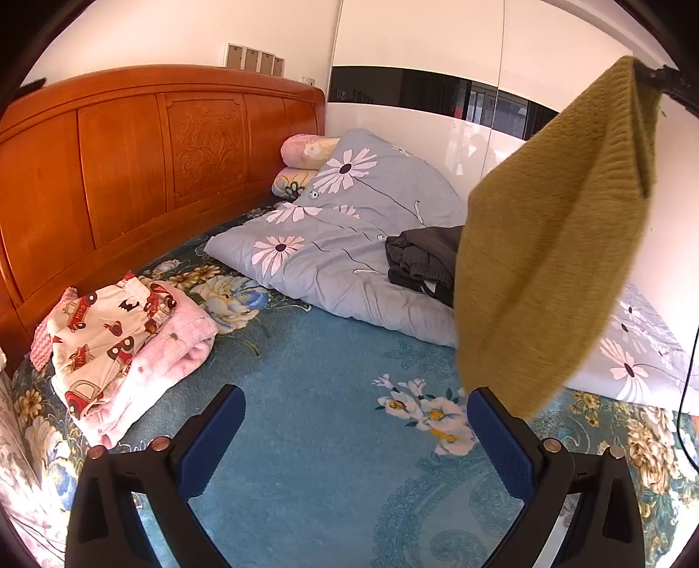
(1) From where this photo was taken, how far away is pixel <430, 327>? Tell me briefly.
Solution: Roughly 494 millimeters from the viewpoint.
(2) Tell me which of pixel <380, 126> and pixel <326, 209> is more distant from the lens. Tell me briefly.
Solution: I think pixel <380, 126>.
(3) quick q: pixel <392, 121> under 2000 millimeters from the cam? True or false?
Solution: true
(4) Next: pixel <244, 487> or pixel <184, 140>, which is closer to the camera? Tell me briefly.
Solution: Pixel <244, 487> is closer.
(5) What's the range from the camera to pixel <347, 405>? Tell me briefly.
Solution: It's about 383 millimeters away.
